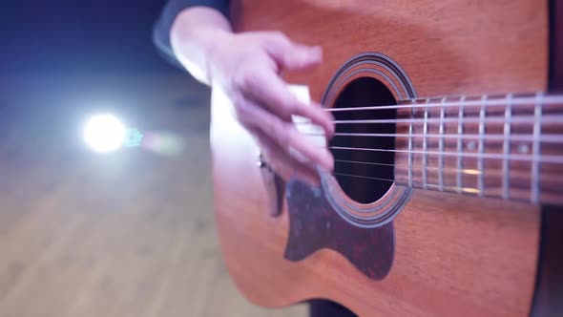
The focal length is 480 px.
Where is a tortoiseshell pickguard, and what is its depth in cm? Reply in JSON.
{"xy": [335, 233], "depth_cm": 38.2}
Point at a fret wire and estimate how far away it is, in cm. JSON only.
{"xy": [536, 149], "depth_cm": 23.8}
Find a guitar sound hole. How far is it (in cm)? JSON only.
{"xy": [364, 163], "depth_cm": 38.1}
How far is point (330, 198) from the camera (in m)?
0.39
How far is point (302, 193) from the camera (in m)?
0.42
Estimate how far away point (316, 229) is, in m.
0.40
